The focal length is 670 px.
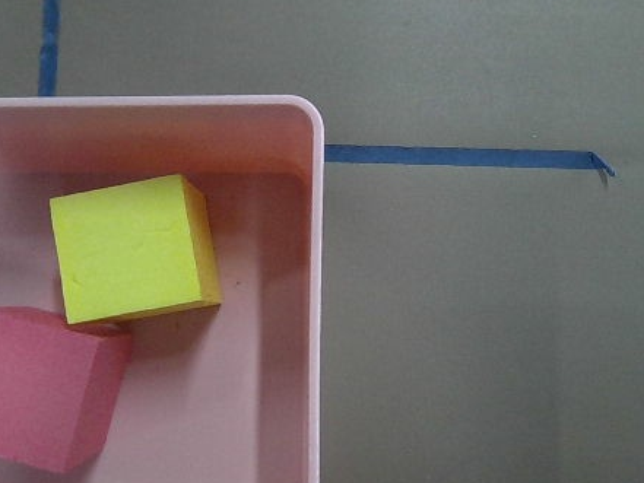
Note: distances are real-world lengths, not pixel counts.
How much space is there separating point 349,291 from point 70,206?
15.0cm

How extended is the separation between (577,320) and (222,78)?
0.779 ft

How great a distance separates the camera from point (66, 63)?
38.6cm

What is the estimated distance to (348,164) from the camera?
1.235 ft

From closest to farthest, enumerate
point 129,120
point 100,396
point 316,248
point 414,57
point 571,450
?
1. point 316,248
2. point 129,120
3. point 100,396
4. point 571,450
5. point 414,57

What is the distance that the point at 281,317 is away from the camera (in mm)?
366

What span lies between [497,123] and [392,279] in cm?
10.5

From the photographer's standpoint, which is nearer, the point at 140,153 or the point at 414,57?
the point at 140,153

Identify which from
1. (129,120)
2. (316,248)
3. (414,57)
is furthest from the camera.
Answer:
(414,57)

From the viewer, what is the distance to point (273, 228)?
37.1 centimetres

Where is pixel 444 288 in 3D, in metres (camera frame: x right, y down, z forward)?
(0.067, 0.026, 0.369)

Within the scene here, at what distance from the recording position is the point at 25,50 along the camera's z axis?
38.6 cm

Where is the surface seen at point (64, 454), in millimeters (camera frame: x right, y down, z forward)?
(-117, 97, 304)

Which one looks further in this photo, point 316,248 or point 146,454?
point 146,454

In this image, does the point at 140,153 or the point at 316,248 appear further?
the point at 140,153

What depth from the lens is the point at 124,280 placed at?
31.2 cm

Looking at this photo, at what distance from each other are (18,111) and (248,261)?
0.454 feet

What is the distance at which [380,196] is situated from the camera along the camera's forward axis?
0.37 m

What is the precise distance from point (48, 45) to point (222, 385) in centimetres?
21.7

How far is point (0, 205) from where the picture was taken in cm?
37.5

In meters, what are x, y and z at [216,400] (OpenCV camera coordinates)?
(-0.057, 0.086, 0.363)

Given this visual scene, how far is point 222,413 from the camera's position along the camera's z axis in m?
0.36

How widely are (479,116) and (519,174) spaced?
0.129 feet
